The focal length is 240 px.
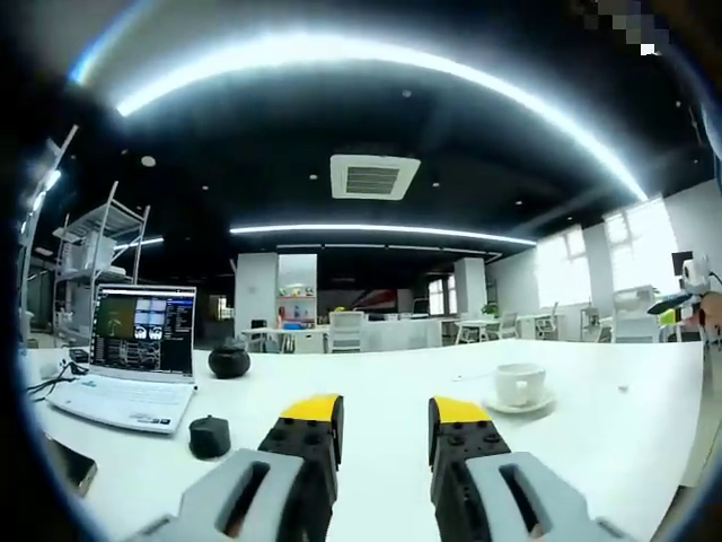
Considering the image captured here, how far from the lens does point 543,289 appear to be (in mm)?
4768

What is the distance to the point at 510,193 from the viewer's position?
2948 mm

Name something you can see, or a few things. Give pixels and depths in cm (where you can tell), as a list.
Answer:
- open laptop [133,352]
- dark mouse [210,436]: 19.8 cm
- dark round pot [229,360]: 56.1 cm

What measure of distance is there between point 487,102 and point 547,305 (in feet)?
15.861

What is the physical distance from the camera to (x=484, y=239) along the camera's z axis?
500.8 centimetres

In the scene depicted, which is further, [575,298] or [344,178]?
[575,298]

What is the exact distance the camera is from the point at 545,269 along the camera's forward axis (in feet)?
15.381

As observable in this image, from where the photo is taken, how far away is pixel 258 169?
2.282 meters

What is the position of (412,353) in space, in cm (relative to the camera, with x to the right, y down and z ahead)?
(14.8, 28.9, 103.4)

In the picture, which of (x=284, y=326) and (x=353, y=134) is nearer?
(x=353, y=134)

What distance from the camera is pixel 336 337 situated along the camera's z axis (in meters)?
3.054

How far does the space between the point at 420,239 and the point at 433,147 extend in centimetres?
298.7

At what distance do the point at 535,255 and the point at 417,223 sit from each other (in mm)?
3334

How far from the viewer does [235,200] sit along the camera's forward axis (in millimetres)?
2807

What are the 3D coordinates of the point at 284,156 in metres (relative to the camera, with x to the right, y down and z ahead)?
(-1.024, -1.442, 2.150)

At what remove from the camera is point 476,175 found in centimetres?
261.1

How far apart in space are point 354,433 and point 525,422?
0.867 feet

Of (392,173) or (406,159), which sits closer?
(406,159)
